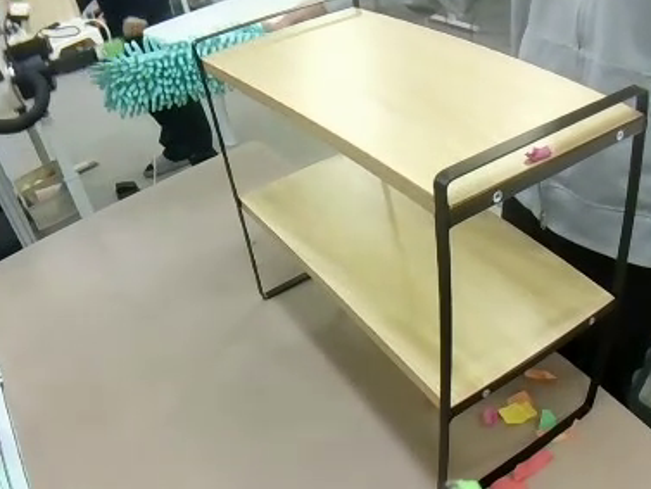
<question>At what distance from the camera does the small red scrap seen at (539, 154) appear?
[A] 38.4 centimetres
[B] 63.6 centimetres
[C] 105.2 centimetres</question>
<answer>[A] 38.4 centimetres</answer>
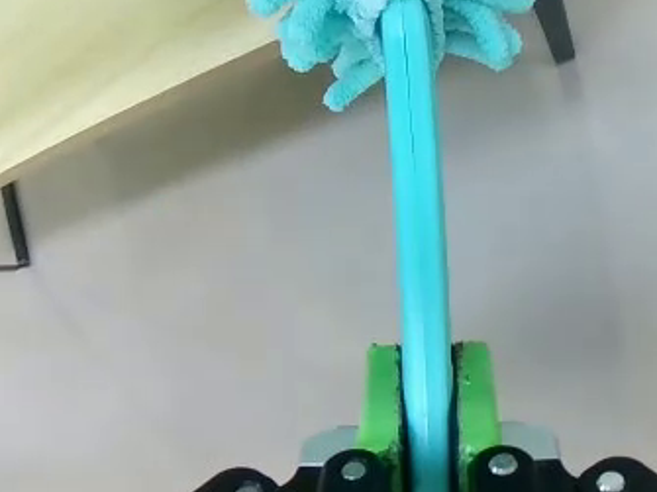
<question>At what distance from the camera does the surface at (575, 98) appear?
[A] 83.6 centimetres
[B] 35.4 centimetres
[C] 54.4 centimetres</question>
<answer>[B] 35.4 centimetres</answer>
